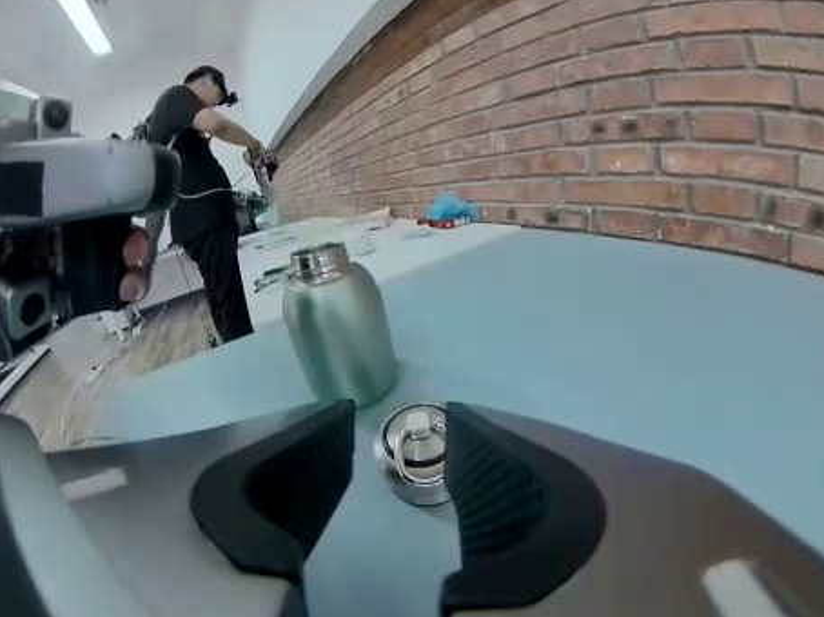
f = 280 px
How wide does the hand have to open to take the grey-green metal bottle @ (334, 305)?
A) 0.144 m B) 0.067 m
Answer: B
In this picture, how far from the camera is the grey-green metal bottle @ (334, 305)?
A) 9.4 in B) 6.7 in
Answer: B
